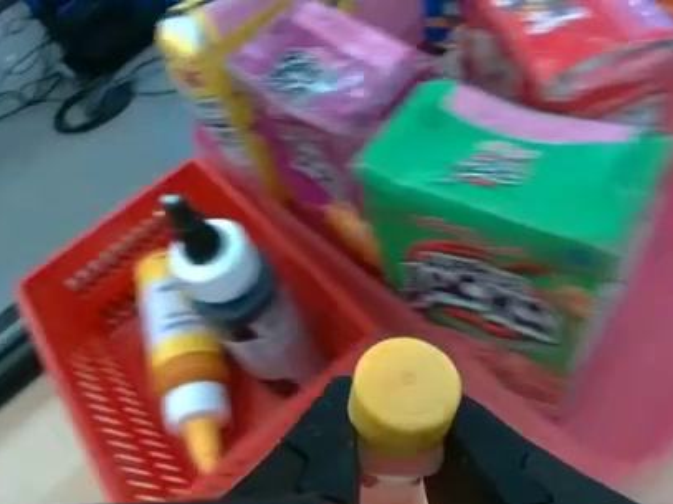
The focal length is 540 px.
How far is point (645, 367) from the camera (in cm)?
22.3
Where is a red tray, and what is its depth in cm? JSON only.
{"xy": [78, 291], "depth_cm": 27.1}
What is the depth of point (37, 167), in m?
1.82
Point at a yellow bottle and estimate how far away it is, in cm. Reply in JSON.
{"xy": [184, 352], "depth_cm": 23.8}
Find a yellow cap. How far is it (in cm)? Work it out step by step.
Pixel: (405, 397)
Edges: (385, 451), (421, 341)
Size in the image = √((421 − 385)² + (451 − 341)²) = 116 px
True size ≈ 1.7 cm
Distance from the camera = focal length × true size ÷ size in the image = 540 × 1.7 ÷ 116 = 7.9 cm
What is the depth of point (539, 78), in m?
0.15
